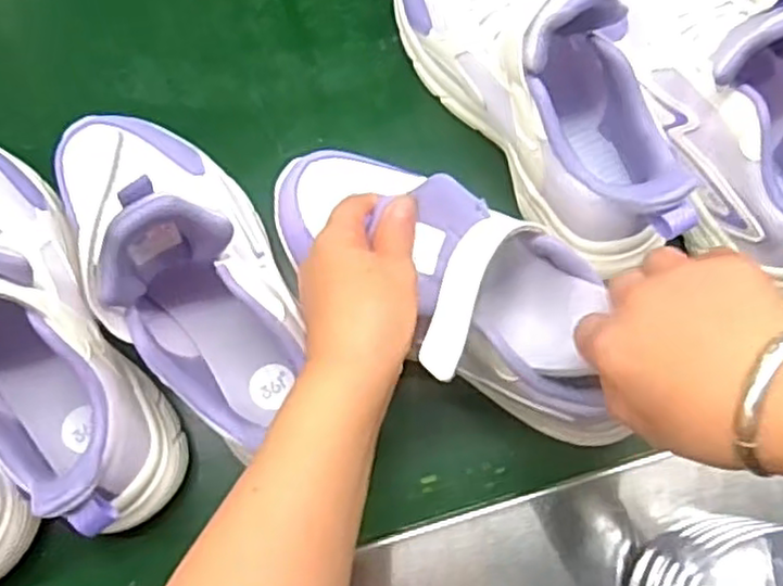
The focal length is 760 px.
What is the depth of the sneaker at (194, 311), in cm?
41.6
